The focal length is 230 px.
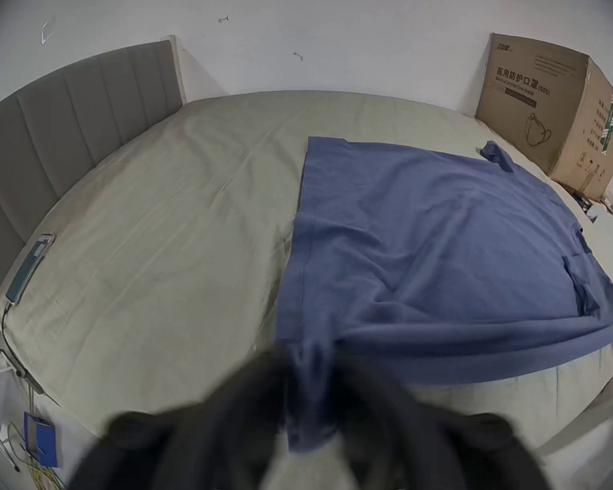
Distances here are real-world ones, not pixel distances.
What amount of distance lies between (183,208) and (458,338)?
13.45 inches

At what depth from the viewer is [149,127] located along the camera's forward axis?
69.2 cm

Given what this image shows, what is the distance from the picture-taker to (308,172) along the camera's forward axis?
338 millimetres

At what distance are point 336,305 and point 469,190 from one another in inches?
13.07

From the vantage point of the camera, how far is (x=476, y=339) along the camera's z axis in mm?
115

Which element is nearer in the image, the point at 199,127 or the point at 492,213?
the point at 492,213

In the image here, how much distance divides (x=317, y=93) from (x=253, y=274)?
0.895 meters

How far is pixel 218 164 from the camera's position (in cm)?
37.4

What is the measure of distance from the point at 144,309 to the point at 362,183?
1.044ft

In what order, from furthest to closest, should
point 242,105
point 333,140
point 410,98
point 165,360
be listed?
point 410,98
point 242,105
point 333,140
point 165,360

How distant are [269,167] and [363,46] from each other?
884 millimetres

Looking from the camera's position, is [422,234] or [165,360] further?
[422,234]

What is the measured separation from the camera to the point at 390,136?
476 mm

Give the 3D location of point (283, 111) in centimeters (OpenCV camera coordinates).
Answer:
(-7.0, -39.7, 60.5)

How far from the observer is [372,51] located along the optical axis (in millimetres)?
740

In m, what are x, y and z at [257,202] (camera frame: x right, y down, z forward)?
(-0.065, -0.057, 0.297)

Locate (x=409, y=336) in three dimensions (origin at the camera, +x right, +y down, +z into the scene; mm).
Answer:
(63, 56, 123)

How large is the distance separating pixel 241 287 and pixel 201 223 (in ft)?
0.380

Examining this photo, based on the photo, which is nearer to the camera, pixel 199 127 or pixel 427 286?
pixel 427 286

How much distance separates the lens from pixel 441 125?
595 mm

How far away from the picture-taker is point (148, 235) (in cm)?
25.7

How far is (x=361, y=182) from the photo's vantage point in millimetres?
321

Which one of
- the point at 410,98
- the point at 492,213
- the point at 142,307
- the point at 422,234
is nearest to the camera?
the point at 142,307
